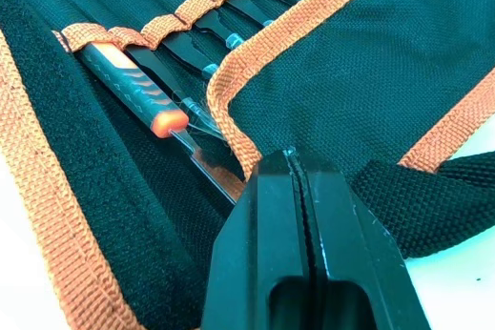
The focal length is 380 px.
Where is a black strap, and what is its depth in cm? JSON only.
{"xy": [457, 193], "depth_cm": 9.2}
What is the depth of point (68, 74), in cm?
10.9
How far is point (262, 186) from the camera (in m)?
0.07
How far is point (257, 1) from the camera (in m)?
0.14
